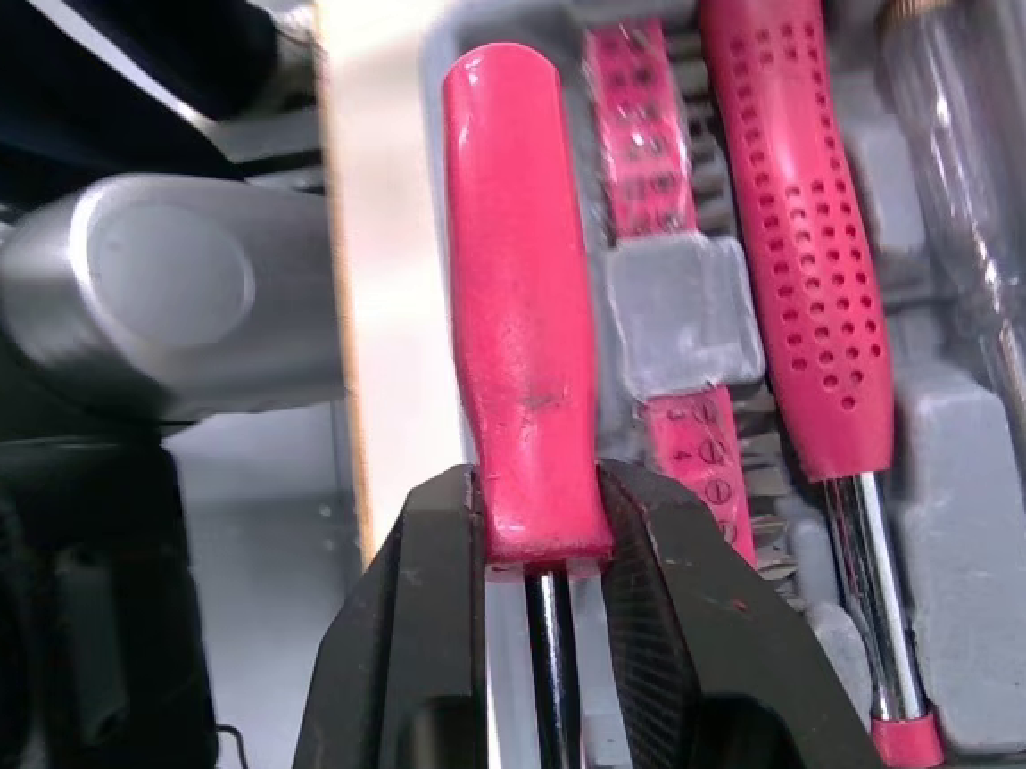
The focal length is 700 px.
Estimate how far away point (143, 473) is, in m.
0.240
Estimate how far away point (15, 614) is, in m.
0.183
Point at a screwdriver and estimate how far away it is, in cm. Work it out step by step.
Location: (518, 263)
Edge pixels: (478, 454), (595, 445)
Size in the image = √((595 - 478)² + (454 - 445)²) = 117 px
True size ≈ 1.5 cm
Distance from the camera = focal length × true size / size in the image = 700 × 1.5 / 117 = 9.0 cm
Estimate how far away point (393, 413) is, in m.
0.159
